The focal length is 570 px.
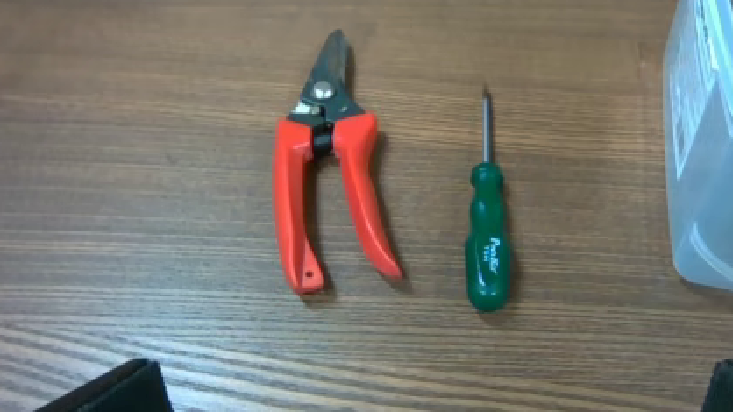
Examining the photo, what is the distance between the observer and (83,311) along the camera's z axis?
10.02 inches

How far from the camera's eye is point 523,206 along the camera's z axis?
262 millimetres

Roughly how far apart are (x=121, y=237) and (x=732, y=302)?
0.885 ft

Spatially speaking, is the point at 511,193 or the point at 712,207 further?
the point at 511,193

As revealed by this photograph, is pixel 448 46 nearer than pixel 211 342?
No

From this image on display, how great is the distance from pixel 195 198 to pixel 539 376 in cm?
17.8

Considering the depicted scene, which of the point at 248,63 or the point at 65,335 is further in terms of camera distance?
the point at 248,63

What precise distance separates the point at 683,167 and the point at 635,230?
3.7cm

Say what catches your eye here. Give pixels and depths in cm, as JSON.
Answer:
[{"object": "green screwdriver", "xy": [490, 227], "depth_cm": 23.6}]

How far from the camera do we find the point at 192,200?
285 mm

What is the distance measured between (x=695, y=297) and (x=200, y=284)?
0.210 meters

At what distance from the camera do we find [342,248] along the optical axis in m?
0.259

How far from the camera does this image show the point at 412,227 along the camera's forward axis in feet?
0.858

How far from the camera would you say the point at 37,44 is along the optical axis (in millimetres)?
380

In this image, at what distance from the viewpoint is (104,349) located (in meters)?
0.243

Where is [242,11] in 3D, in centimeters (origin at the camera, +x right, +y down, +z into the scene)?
(-8.0, -12.9, 38.4)

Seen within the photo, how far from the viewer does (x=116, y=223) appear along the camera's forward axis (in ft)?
0.925

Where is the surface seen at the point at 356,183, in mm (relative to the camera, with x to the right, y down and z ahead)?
(-3, -10, 259)
